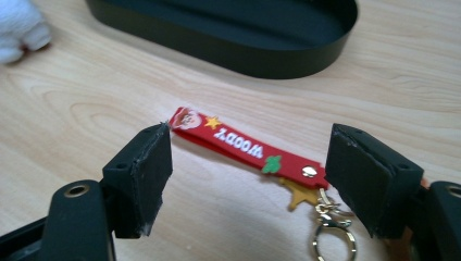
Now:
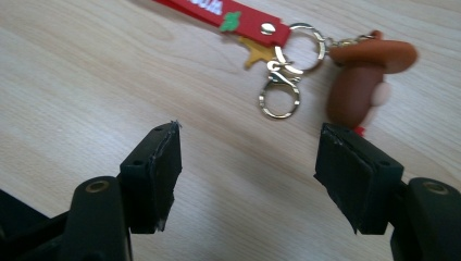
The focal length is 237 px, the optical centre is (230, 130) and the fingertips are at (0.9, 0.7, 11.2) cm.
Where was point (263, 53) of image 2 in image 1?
[307, 195]
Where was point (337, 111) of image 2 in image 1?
out of view
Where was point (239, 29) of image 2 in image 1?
[281, 171]
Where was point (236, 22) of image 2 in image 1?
[277, 165]
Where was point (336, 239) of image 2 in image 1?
out of view
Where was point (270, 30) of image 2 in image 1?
[311, 174]
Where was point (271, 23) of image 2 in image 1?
[311, 166]
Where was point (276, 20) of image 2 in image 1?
[316, 164]
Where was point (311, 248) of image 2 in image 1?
out of view
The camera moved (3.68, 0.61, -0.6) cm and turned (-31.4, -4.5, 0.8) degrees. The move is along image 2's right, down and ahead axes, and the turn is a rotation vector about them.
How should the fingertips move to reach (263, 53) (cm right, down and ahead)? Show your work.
Same point in image 1: (307, 195)
Lens distortion: small
Without the rotation = (307, 195) rotated by (31.4, 4.5, -0.8) degrees = (329, 60)
Parallax in x = 329 − 263 = 66 px
Pixels from centre = 329 − 230 = 99 px
Depth = (focal length × move right − pixels from centre × move ahead) ÷ parallax = (237 × 3.68 − 99 × (-0.6)) ÷ 66 = (872.16 − (-59.4)) ÷ 66 = 931.56 ÷ 66 = 14.1 cm
Right of the camera = (x − centre x) × depth ÷ focal length = (263 − 230) × 14.1 ÷ 237 = 2.0 cm
Down from the camera = (y − centre y) × depth ÷ focal length = (53 − 130) × 14.1 ÷ 237 = -4.6 cm
From the fingertips = (right, down, depth) − fingertips = (2.0, -4.6, 14.1) − (0.9, 0.7, 11.2) = (1.1, -5.3, 2.9) cm
Between the fingers? no
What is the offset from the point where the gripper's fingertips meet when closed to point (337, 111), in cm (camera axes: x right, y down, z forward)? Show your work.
Same point in image 1: out of view, so can't triangulate
Estimated depth ≈ 11.9 cm
Right of the camera = (x − centre x) × depth ÷ focal length = (337 − 230) × 11.9 ÷ 237 = 5.4 cm
Down from the camera = (y − centre y) × depth ÷ focal length = (111 − 130) × 11.9 ÷ 237 = -1.0 cm
From the fingertips = (right, down, depth) − fingertips = (5.4, -1.0, 11.9) − (0.9, 0.7, 11.2) = (4.5, -1.7, 0.7) cm
Between the fingers? maybe
